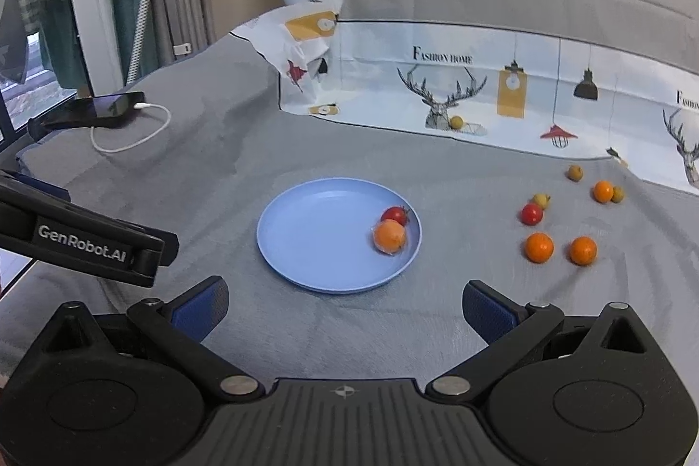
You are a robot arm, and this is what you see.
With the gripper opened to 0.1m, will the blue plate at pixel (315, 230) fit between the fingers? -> Nope.
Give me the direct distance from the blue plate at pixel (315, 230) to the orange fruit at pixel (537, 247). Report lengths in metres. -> ~0.277m.
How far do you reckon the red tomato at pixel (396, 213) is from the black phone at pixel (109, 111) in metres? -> ~0.394m.
